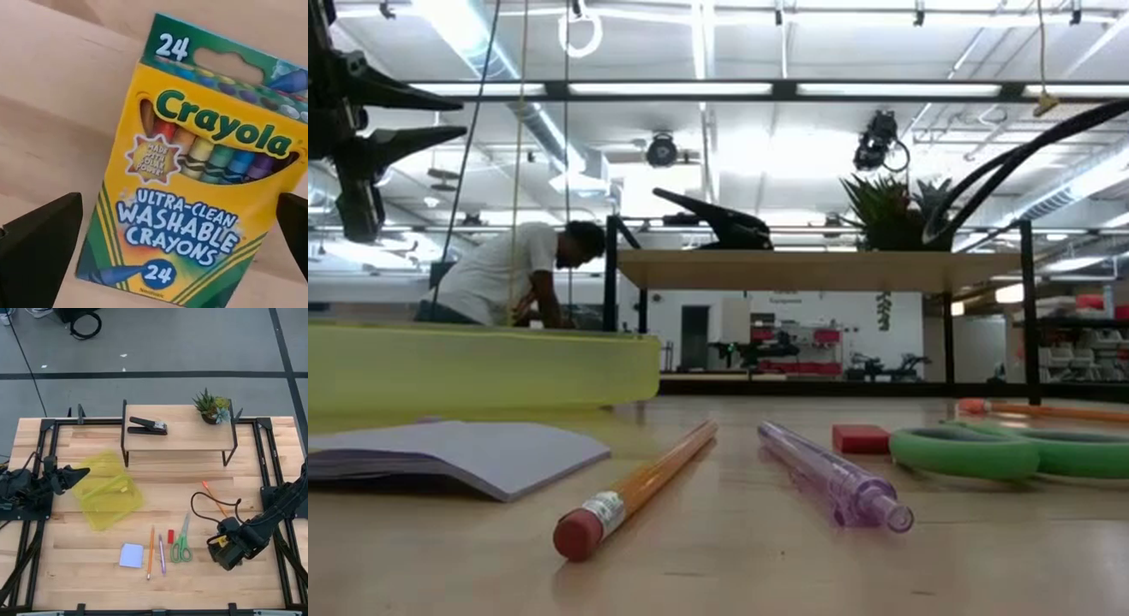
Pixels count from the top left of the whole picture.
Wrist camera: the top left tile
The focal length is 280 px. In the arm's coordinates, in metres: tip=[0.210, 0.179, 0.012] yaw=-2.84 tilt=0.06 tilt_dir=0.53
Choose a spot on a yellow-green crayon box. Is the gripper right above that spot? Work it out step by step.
Yellow-green crayon box: at (206, 162)
Where the gripper would land: (189, 201)
Error right in the picture ≈ 0.005 m
Error up in the picture ≈ 0.018 m
Picture right, in the arm's axes = (cos(yaw), sin(yaw)) = (cos(-2.84), sin(-2.84)) = (-0.955, -0.297)
Picture up, in the arm's axes = (-sin(yaw), cos(yaw)) = (0.297, -0.955)
Move = error right × picture right + error up × picture up = 0.005 × (-0.955, -0.297) + 0.018 × (0.297, -0.955) = (0.001, -0.019) m
Target = tip + move = (0.210, 0.179) + (0.001, -0.019) = (0.211, 0.160) m
Length of the move = √(0.001² + (-0.019)²) = 0.019 m
Lined up (within 0.02 m)? 0.019 < 0.02, so yes
